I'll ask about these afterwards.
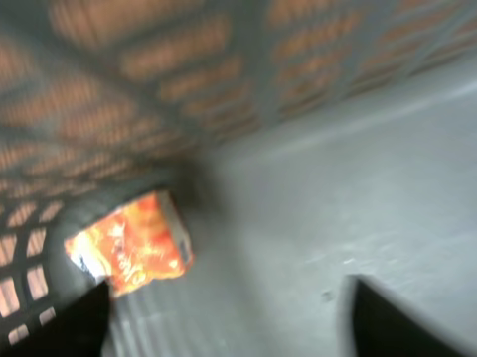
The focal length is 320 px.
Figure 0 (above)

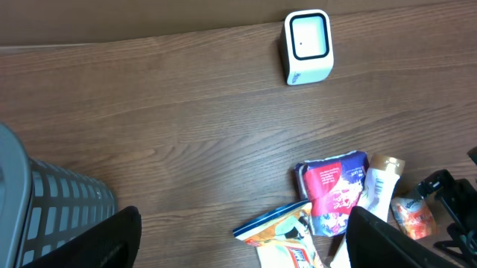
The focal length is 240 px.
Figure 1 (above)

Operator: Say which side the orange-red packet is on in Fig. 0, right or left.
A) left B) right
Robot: A
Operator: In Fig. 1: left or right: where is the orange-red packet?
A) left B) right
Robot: B
